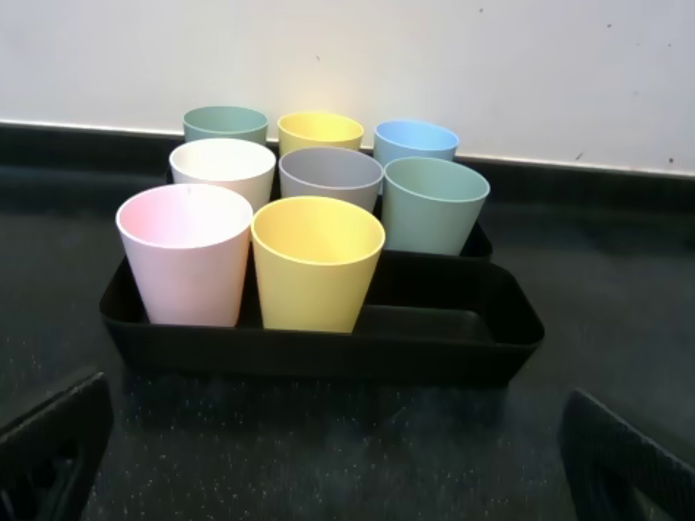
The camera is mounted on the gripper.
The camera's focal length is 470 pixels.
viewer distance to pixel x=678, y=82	18.9 in
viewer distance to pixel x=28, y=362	10.6 in
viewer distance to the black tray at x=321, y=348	10.5 in
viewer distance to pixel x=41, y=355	10.8 in
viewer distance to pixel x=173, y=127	18.4 in
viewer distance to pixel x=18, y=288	12.7 in
